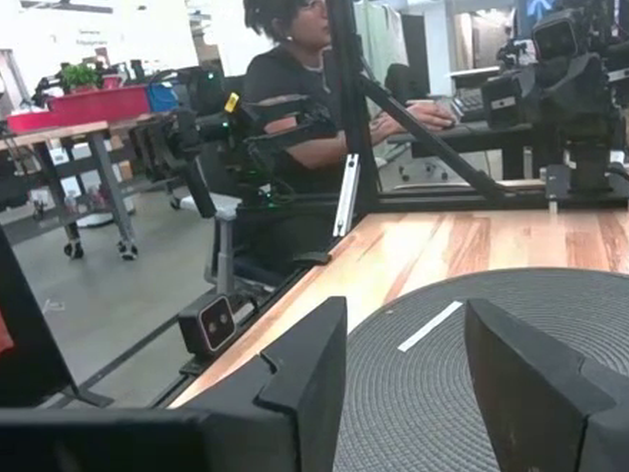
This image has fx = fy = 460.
Q1. Let me know the depth of point column 259, row 189. I need it in centimetres. Roughly is fine. Say it as you would aloud.
A1. ninety-six centimetres

Q2. I'd like the distance from the camera to point column 187, row 273. I need it in centimetres. Roughly is fine. Say it as you would aloud.
A2. three hundred ten centimetres

Q3. Compute the depth of point column 532, row 279 in camera coordinates. I need it in centimetres. Roughly is fine. Say it as you would aloud.
A3. forty-nine centimetres

